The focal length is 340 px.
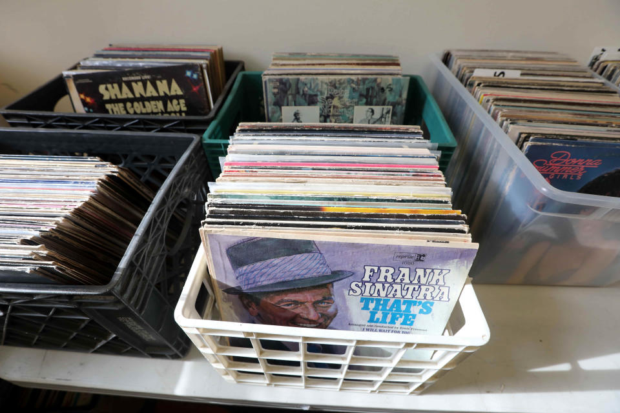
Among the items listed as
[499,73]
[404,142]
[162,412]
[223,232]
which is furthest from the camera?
[162,412]

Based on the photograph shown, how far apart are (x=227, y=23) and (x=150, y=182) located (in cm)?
44

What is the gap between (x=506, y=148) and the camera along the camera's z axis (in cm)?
58

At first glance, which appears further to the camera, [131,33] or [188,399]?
[131,33]

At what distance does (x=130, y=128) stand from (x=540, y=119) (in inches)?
33.4

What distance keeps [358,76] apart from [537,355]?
2.18ft

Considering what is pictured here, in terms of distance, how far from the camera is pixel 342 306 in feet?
1.76

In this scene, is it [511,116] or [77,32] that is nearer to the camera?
[511,116]

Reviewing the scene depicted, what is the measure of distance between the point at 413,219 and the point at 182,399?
0.55 metres

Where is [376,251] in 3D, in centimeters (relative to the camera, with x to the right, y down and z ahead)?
(9, 6, 45)

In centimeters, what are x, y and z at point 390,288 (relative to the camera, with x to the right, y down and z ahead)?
(12, 12, 50)

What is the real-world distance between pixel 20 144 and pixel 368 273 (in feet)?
2.61

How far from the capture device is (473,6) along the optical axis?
802mm

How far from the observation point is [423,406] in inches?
23.7

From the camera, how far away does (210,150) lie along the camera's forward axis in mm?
671

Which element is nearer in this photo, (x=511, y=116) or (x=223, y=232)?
(x=223, y=232)

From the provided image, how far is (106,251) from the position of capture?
0.60 metres

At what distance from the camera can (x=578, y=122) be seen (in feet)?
2.08

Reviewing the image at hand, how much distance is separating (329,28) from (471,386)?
85 cm

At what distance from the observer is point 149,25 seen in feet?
2.85

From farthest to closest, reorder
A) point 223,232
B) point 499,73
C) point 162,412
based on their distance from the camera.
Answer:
point 162,412, point 499,73, point 223,232

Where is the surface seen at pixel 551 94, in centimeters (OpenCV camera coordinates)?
(51, -24, 71)

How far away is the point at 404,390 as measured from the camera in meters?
0.59
